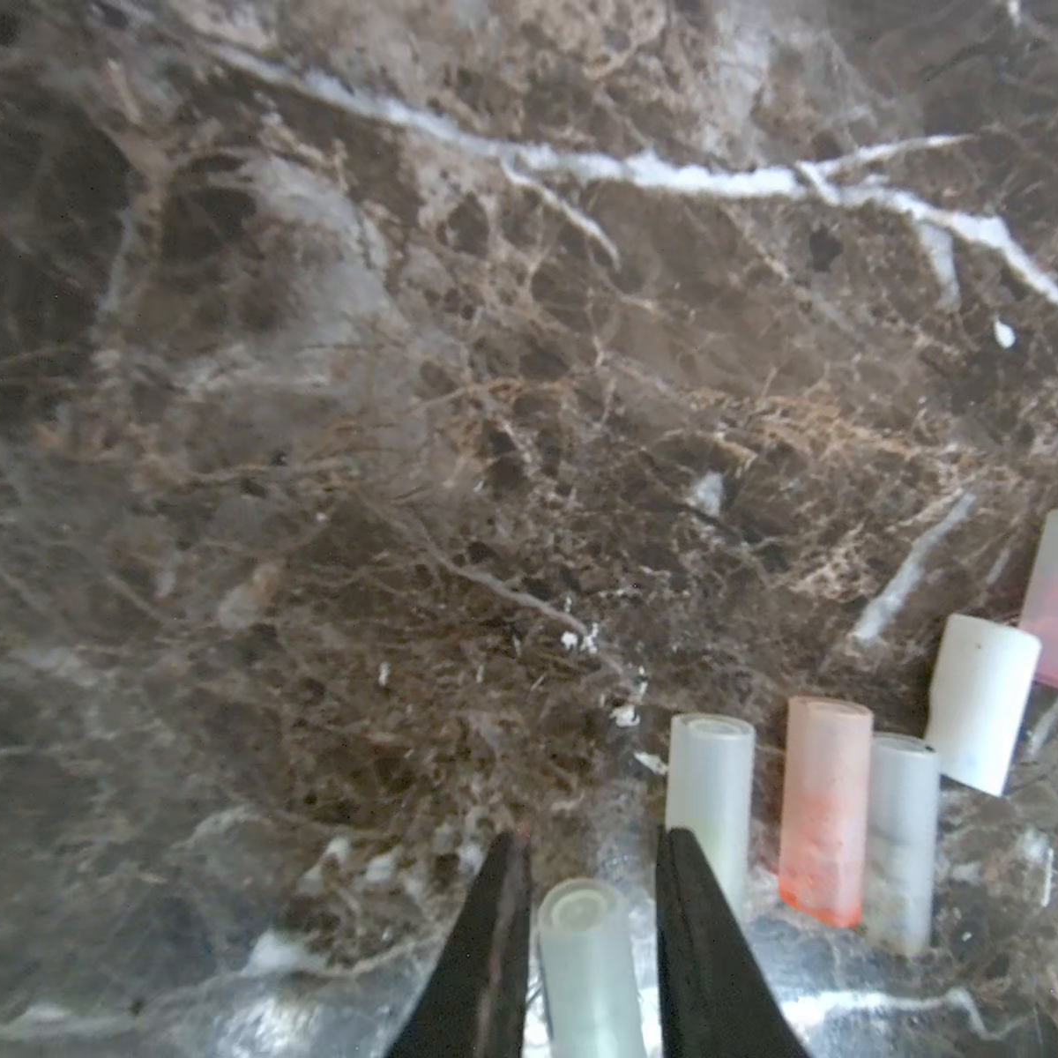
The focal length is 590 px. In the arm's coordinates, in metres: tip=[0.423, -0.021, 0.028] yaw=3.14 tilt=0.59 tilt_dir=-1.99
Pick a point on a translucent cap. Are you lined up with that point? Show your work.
Translucent cap: pixel (583, 961)
Going straight down, the gripper lands at: (572, 824)
Error right in the picture: about 0.000 m
Error up in the picture: about -0.019 m
Picture right, in the arm's axes = (cos(yaw), sin(yaw)) = (cos(3.14), sin(3.14)) = (-1.000, 0.002)
Picture up, in the arm's axes = (-sin(yaw), cos(yaw)) = (-0.002, -1.000)
Move = error right * picture right + error up * picture up = 0.000 * (-1.000, 0.002) + (-0.019) * (-0.002, -1.000) = (0.000, 0.019) m
New position = tip + move = (0.423, -0.021) + (0.000, 0.019) = (0.423, -0.002) m
Distance to move = sqrt(0.000^2 + 0.019^2) = 0.019 m
Lined up (within 0.02 m)? 0.019 < 0.02, so yes
